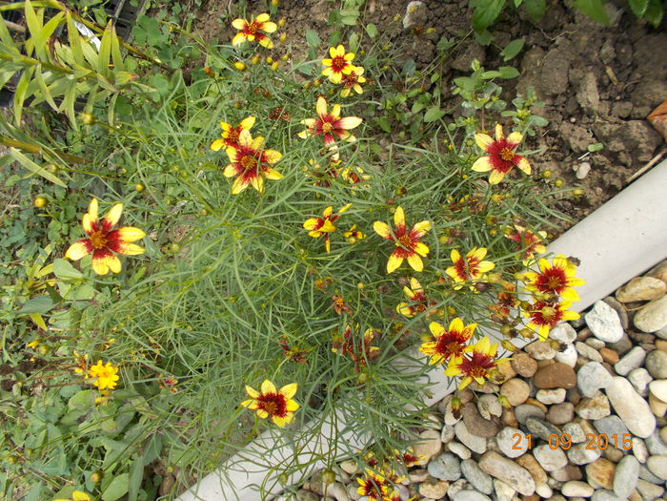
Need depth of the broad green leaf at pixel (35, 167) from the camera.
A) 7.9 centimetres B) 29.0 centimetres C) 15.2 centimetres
B
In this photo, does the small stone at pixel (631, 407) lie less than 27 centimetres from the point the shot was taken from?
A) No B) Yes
A
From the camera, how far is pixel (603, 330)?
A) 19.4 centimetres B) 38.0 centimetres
B
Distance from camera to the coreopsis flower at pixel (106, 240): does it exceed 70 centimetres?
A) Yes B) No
B
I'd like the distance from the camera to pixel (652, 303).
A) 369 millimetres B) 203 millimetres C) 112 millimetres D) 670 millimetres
A
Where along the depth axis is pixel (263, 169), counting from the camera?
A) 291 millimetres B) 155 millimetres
A
